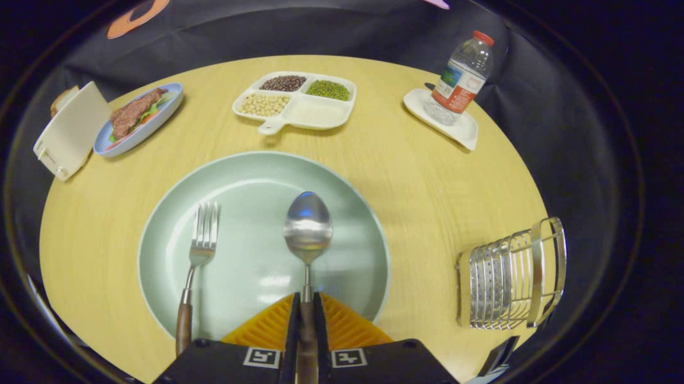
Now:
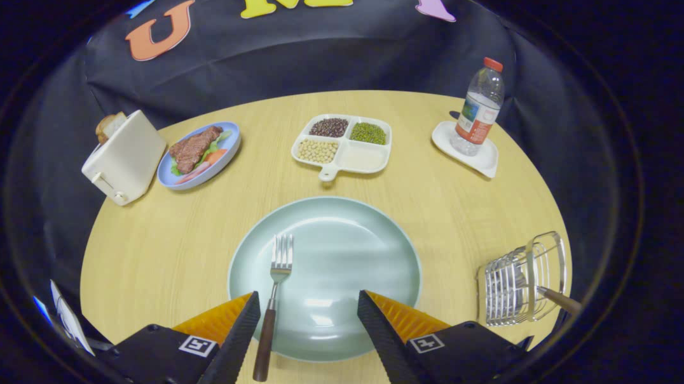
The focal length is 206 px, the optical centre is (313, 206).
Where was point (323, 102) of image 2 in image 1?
[283, 63]
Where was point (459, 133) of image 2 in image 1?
[436, 99]
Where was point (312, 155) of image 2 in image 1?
[256, 109]
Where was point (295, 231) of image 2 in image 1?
[222, 197]
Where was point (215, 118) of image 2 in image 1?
[164, 82]
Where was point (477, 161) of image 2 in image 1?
[454, 131]
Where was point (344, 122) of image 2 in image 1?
[302, 79]
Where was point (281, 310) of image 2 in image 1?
[201, 302]
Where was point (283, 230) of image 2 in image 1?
[208, 196]
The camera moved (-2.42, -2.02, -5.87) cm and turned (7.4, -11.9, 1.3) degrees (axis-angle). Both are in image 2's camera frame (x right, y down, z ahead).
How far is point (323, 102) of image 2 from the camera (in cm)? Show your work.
Match in image 1: (283, 63)
Lens distortion: too large to triangulate
Depth by eye ≈ 47.1 cm
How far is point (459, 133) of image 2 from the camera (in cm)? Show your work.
Match in image 1: (436, 99)
Lens distortion: too large to triangulate
Depth by eye ≈ 27.4 cm
